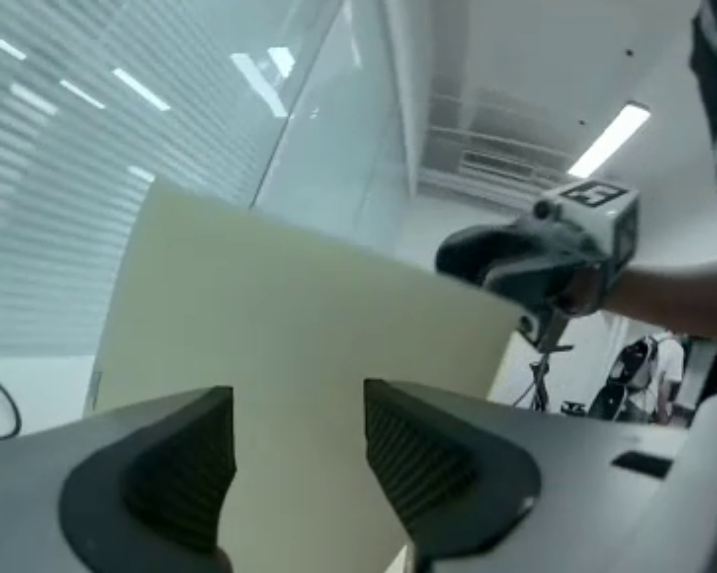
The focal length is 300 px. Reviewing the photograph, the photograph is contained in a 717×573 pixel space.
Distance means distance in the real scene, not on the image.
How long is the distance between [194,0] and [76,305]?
624 mm

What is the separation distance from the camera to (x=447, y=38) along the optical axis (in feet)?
6.960

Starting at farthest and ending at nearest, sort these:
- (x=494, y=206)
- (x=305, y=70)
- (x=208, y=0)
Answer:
(x=494, y=206), (x=305, y=70), (x=208, y=0)

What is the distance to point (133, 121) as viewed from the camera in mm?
364

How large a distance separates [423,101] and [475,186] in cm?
141.7

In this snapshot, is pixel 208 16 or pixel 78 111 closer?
pixel 78 111

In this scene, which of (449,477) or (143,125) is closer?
(449,477)

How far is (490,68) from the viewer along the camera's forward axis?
2.327 meters

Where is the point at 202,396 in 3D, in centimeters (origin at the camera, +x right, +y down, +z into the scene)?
(-4.6, 3.5, 8.3)

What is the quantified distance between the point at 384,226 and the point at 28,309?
2609mm

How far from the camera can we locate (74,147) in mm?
286

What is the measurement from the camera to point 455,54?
2.280m

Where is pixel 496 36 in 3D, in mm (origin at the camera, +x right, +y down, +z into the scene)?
(1286, -2006, 1957)

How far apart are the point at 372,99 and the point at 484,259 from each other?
57.56 inches

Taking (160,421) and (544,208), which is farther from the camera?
(544,208)

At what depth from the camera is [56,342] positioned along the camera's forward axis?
353 millimetres

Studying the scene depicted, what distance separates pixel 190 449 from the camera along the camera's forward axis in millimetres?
66

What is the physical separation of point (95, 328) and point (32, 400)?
20.9cm

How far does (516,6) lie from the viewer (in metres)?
1.613

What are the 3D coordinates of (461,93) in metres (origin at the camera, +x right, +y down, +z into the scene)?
(1.185, -1.985, 2.788)

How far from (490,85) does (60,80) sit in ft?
11.105

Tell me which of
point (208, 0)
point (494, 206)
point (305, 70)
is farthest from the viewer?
point (494, 206)

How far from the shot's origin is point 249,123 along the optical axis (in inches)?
25.48
